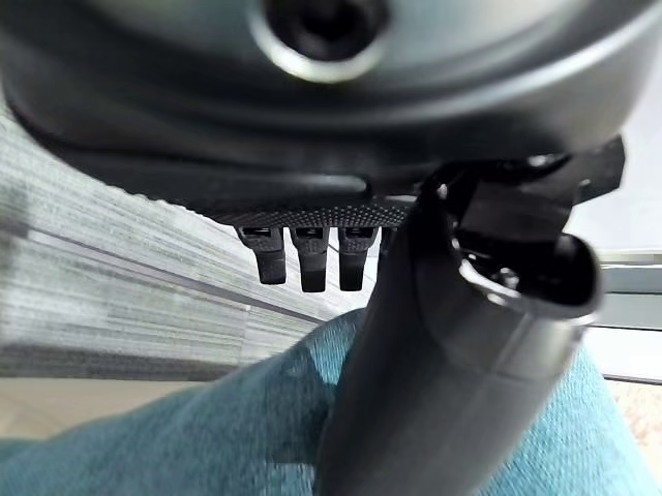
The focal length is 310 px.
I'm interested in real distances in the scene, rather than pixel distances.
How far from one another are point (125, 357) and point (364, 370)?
0.645m

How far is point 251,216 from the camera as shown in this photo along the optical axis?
89 mm

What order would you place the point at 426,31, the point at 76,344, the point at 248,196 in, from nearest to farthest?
the point at 426,31
the point at 248,196
the point at 76,344

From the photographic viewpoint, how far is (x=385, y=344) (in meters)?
0.081

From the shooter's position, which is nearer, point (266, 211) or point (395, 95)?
point (395, 95)

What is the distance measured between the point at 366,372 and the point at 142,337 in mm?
645

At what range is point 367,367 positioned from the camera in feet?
0.281

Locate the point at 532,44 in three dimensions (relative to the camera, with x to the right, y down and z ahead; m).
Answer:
(0.026, -0.031, 0.044)

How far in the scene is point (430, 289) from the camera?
0.232 feet

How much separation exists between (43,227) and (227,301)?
13.37 inches

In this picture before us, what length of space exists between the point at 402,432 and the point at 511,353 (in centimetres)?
3.6

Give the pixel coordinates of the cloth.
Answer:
[208,433]

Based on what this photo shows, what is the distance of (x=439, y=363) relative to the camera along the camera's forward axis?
0.072 meters

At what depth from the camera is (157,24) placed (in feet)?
0.136

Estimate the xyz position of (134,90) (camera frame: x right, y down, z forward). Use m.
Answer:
(-0.033, -0.027, 0.049)

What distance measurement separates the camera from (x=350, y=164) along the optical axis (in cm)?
6.0

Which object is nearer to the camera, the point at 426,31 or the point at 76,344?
the point at 426,31

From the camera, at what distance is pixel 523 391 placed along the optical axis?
69 millimetres
